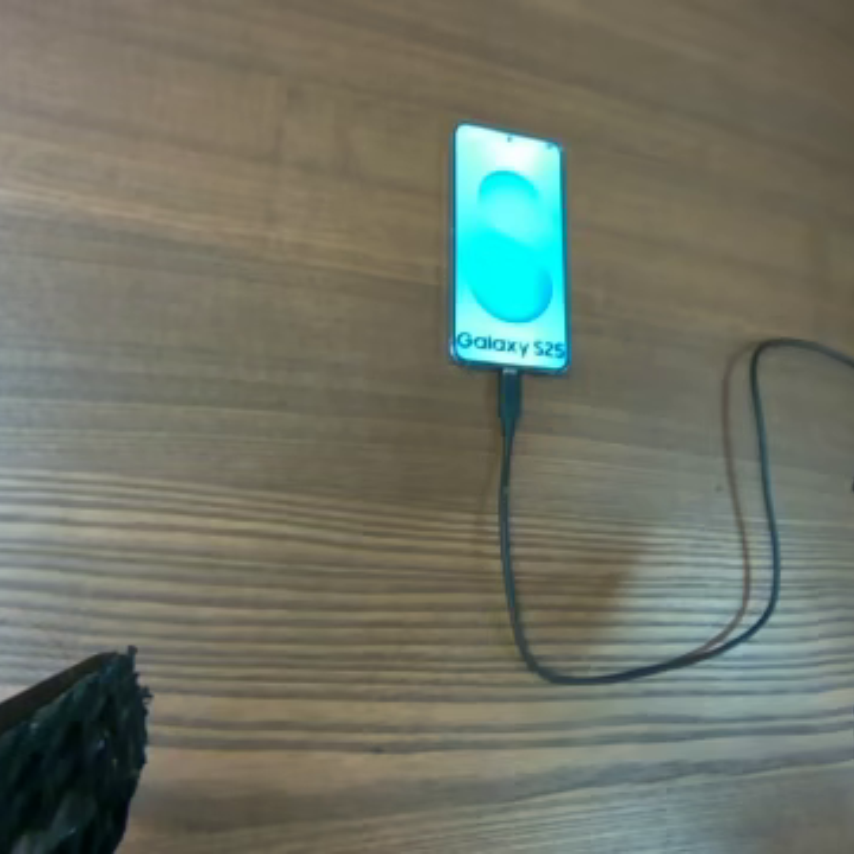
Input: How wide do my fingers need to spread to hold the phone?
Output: About 6.9 cm
